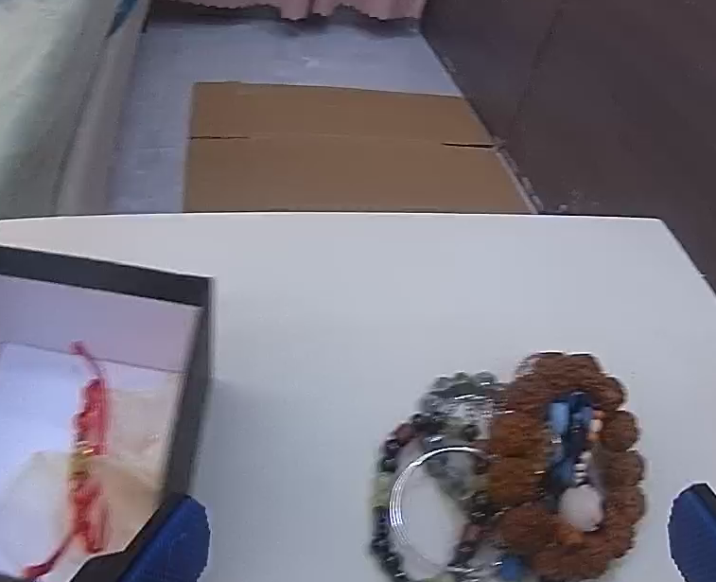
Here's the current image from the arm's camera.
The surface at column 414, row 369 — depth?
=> I'd say 26.6 cm.
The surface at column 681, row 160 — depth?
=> I'd say 77.3 cm.
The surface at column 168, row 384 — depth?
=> I'd say 23.2 cm.
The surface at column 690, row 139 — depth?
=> I'd say 74.9 cm.
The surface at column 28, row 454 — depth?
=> I'd say 19.9 cm.
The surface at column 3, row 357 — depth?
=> I'd say 22.5 cm.
